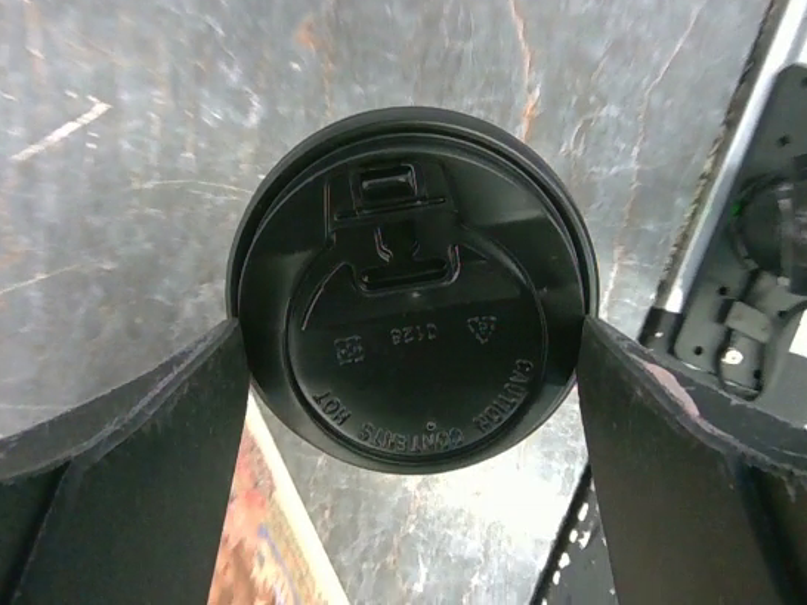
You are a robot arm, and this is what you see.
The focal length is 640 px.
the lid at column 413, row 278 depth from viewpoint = 5.6 inches.
